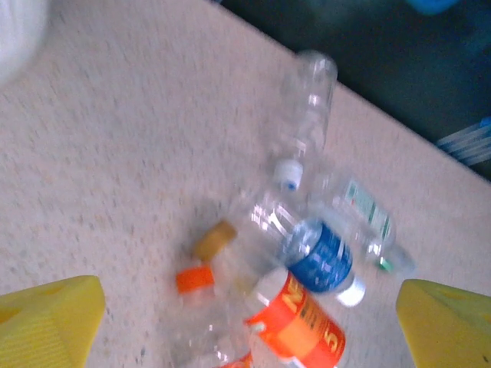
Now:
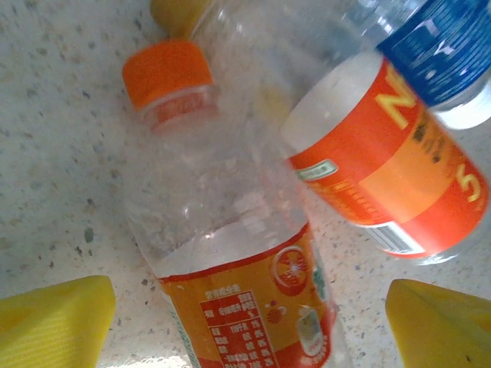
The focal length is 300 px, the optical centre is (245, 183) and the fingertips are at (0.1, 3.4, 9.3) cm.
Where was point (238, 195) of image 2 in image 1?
[218, 337]
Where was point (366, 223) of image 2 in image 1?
[283, 356]
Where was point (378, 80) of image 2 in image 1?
[285, 286]
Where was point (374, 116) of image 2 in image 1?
[281, 304]
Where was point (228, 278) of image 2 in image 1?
out of view
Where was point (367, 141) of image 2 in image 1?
[278, 315]
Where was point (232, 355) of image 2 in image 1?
out of view
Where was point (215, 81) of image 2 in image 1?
[214, 281]
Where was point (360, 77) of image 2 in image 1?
[276, 284]
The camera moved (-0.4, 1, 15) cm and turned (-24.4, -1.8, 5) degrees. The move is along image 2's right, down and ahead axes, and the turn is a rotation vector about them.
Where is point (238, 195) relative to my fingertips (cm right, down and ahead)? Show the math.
In image 1: (218, 337)
Lens distortion: small
Without the rotation = (218, 337) rotated by (24.4, 1.8, -5) degrees = (237, 199)
Disparity in y = 199 − 195 = 4 px, too small to triangulate
Depth ≈ 8.6 cm
Right of the camera = (x − centre x) × depth ÷ focal length = (238 − 245) × 8.6 ÷ 300 = -0.2 cm
Down from the camera = (y − centre y) × depth ÷ focal length = (195 − 183) × 8.6 ÷ 300 = 0.3 cm
From the fingertips = (right, down, depth) − fingertips = (-0.2, 0.3, 8.6) − (0.1, 3.4, 9.3) = (-0.3, -3.1, -0.7) cm
Between the fingers? no
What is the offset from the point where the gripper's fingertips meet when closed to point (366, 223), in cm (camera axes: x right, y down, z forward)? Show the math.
In image 1: (283, 356)
Lens distortion: small
Without the rotation = (283, 356) rotated by (24.4, 1.8, -5) degrees = (295, 209)
Disparity in x = 295 − 366 = -71 px
Pixels from centre = 295 − 245 = 50 px
Depth = (focal length × move right − pixels from centre × move ahead) ÷ disparity = (300 × (-0.4) − 50 × 15) ÷ (-71) = (-120 − 750) ÷ (-71) = -870 ÷ (-71) = 12.3 cm
Right of the camera = (x − centre x) × depth ÷ focal length = (366 − 245) × 12.3 ÷ 300 = 5.0 cm
Down from the camera = (y − centre y) × depth ÷ focal length = (223 − 183) × 12.3 ÷ 300 = 1.6 cm
From the fingertips = (right, down, depth) − fingertips = (5.0, 1.6, 12.3) − (0.1, 3.4, 9.3) = (4.9, -1.8, 3.0) cm
Between the fingers? no
